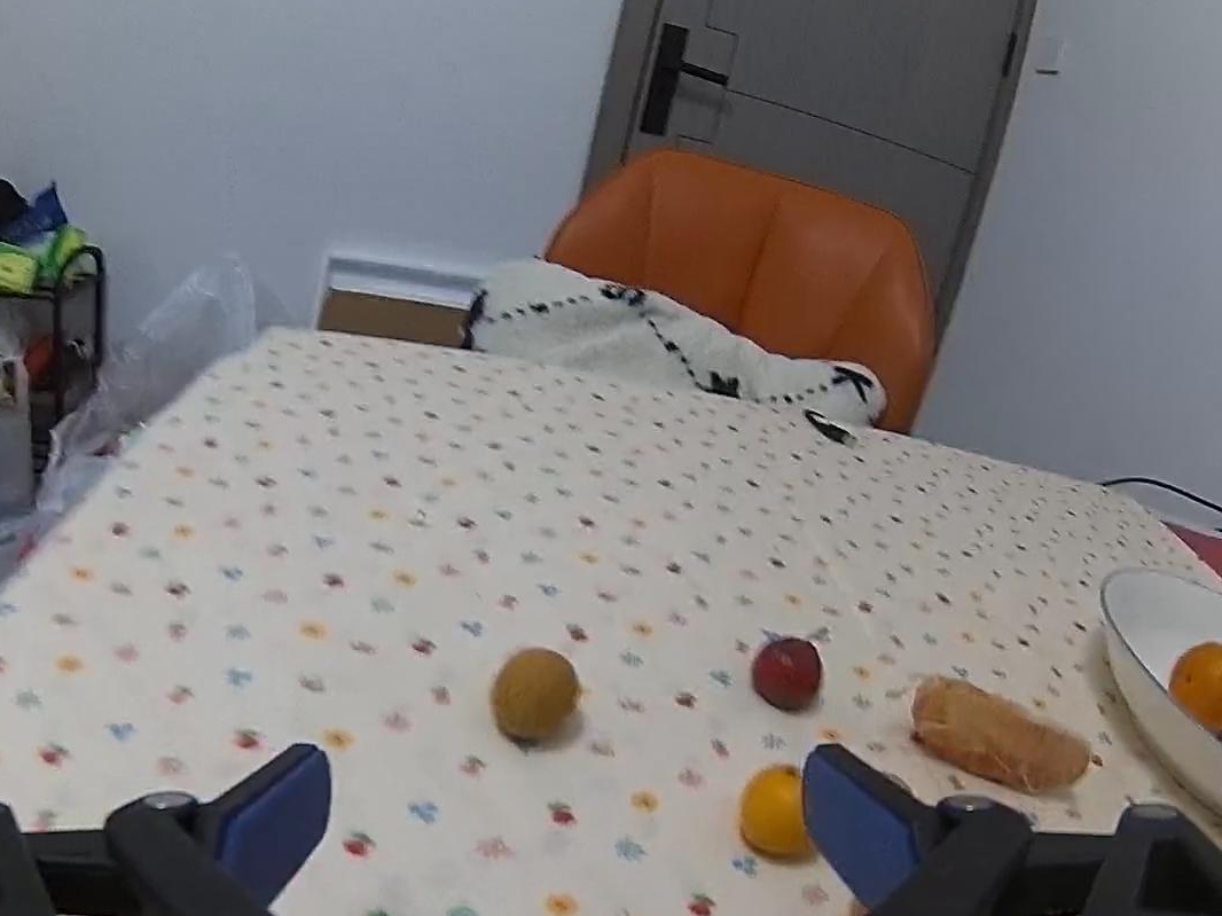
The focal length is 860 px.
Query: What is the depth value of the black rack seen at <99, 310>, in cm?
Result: 163.0 centimeters
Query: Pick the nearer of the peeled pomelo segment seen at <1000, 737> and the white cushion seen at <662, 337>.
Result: the peeled pomelo segment
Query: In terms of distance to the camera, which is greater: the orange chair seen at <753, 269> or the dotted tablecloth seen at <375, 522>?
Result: the orange chair
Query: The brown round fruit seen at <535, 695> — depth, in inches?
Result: 9.7 inches
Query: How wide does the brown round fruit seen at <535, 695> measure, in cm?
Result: 2.7 centimeters
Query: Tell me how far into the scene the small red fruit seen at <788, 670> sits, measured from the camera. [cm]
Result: 28.6 centimeters
